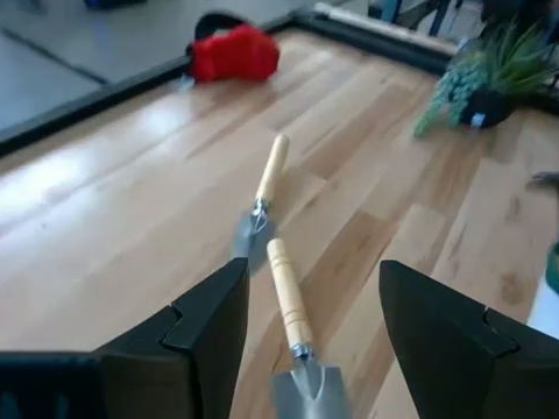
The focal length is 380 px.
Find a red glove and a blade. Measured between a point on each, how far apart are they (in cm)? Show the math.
Red glove: at (238, 54), depth ~ 52.3 cm
Blade: at (308, 389), depth ~ 24.0 cm
Difference across the image ~ 34.2 cm
Depth difference = 52.3 - 24.0 = 28.3 cm
Distance = sqrt(difference across the image**2 + depth difference**2) = sqrt(34.2**2 + 28.3**2) = 44.4 cm
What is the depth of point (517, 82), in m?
0.460
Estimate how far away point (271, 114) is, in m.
0.495
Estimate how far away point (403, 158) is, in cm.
45.3
